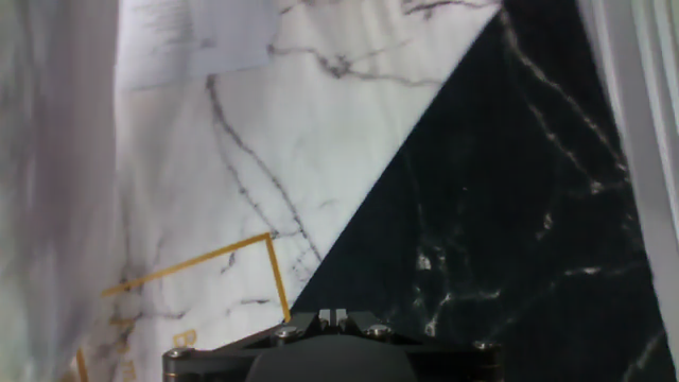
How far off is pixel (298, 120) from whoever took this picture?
Roughly 41.6 centimeters.
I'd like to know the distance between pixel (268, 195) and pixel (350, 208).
Roughly 7.2 centimeters.
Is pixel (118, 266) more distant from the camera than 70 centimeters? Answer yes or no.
No.
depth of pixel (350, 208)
Roughly 41.9 centimeters.
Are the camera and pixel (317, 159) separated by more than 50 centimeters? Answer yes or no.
No.
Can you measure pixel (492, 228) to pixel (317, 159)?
Roughly 16.9 centimeters.
